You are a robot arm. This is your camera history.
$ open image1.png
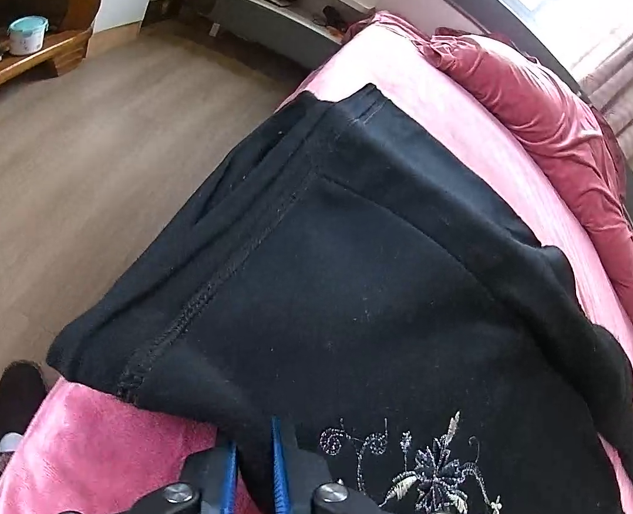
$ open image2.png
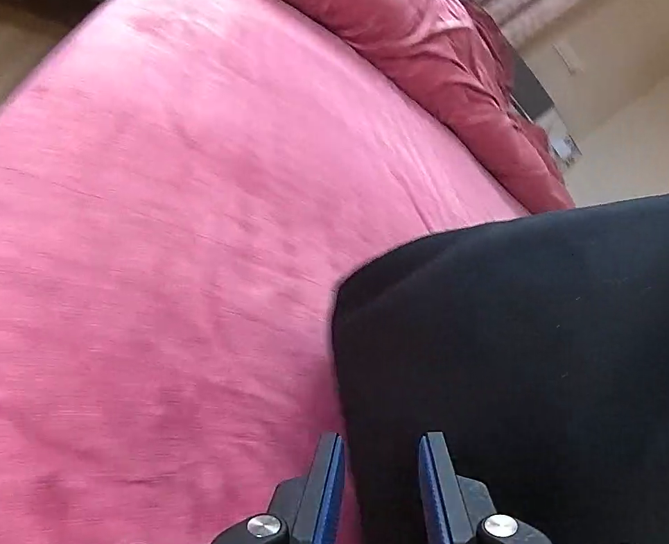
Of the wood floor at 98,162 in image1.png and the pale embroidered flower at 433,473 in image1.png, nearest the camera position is the pale embroidered flower.
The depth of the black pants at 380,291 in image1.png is 0.183 metres.
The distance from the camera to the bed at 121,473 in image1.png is 0.094 metres.
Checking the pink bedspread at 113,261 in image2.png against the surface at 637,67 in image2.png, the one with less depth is the pink bedspread at 113,261 in image2.png.
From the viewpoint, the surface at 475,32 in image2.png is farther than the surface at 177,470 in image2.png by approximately 1.056 metres.
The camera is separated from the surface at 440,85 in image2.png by 1.093 metres.
